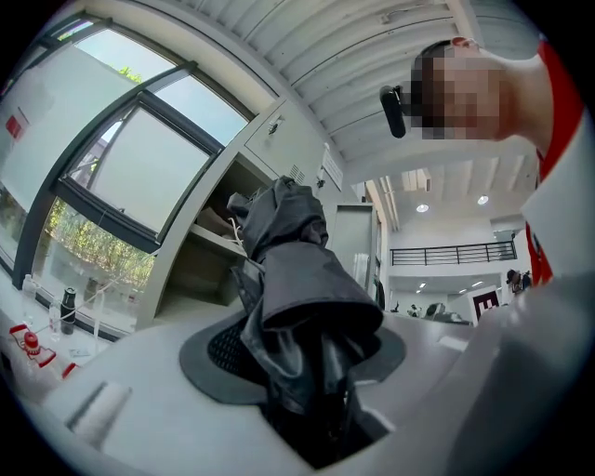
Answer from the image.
(1) Depth of the spot at pixel (356, 120) from the viewer, in inches? Number only.
Solution: 51.3
(2) From this vantage point, how far off is the spot at pixel (317, 138), in inches? Number only.
Solution: 25.0
(3) In this picture, how far from the camera is the spot at pixel (266, 152), in inches? Number only.
Solution: 15.3
(4) the depth at the spot at pixel (204, 162), in inches? Number only.
Solution: 35.4
(5) whats closer to the camera the spot at pixel (319, 129) or the spot at pixel (193, 154)
Solution: spot at pixel (193, 154)
